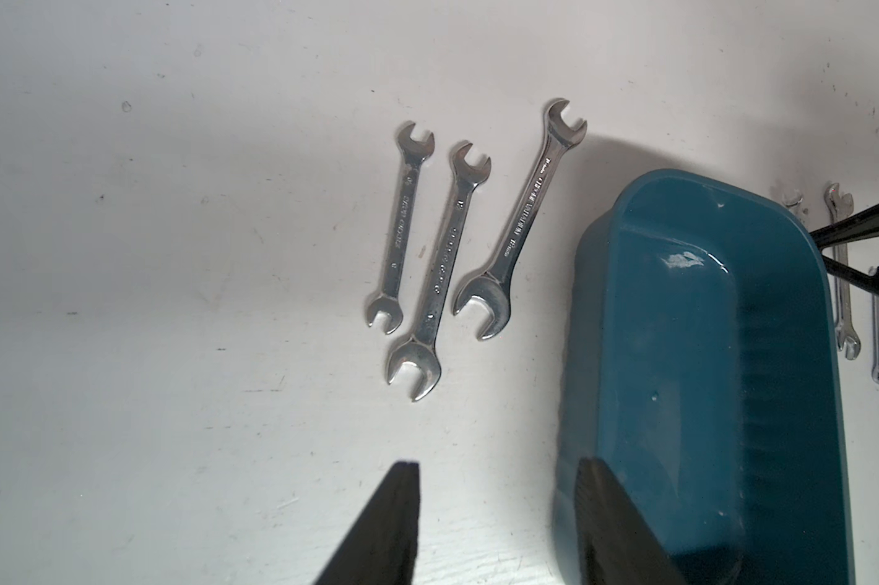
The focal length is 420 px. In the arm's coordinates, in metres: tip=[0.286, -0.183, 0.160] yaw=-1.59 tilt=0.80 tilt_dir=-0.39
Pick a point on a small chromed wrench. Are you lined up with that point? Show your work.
Small chromed wrench: pixel (415, 352)
Going straight down, the gripper lands at: (408, 409)
Gap right in the image ≈ 0.002 m
Gap up in the image ≈ 0.029 m
Image right, in the arm's axes = (cos(yaw), sin(yaw)) = (cos(-1.59), sin(-1.59)) = (-0.019, -1.000)
Image up, in the arm's axes = (-sin(yaw), cos(yaw)) = (1.000, -0.019)
Move = gap right × image right + gap up × image up = 0.002 × (-0.019, -1.000) + 0.029 × (1.000, -0.019) = (0.029, -0.003) m
New position = tip + move = (0.286, -0.183) + (0.029, -0.003) = (0.315, -0.186) m
Length of the move = √(0.029² + (-0.003)²) = 0.029 m
Lined up (within 0.02 m)? 0.029 ≥ 0.02, so no
